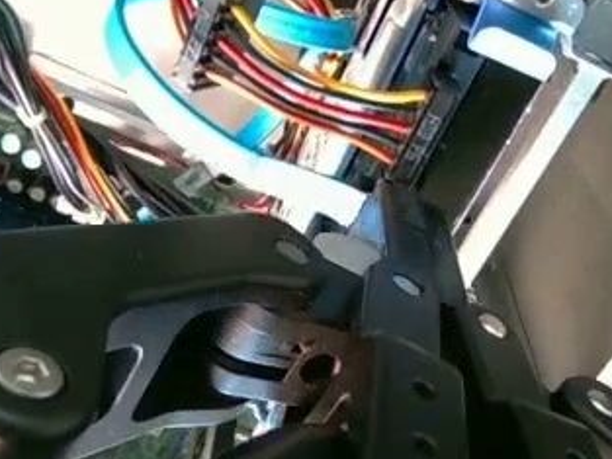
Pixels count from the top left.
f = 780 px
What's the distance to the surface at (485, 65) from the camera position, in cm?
approx. 15.8 cm
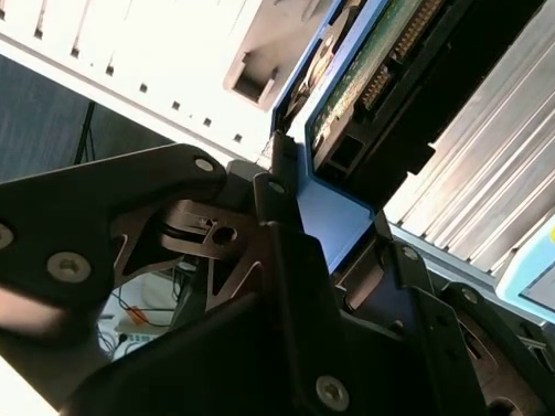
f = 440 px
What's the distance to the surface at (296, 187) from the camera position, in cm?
approx. 13.0 cm
